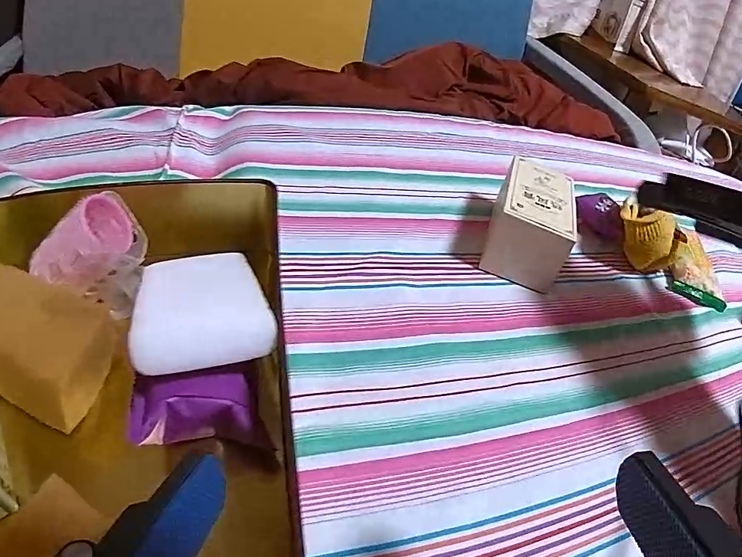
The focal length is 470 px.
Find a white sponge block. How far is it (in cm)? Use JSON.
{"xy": [200, 309], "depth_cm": 17.1}
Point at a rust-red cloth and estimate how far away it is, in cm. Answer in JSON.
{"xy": [299, 81], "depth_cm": 43.8}
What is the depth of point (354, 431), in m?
0.21
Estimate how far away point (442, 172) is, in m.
0.40
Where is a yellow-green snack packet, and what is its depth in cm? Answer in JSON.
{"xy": [699, 276], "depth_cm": 36.1}
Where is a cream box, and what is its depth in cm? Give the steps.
Location: (530, 224)
Endpoints: (492, 209), (575, 243)
Size in the image = sqrt((575 - 492)^2 + (243 - 209)^2) = 90 px
Physical size: about 5.7 cm
Distance = focal length * physical size / size in the image = 470 * 5.7 / 90 = 29.8 cm
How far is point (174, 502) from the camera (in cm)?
8.3
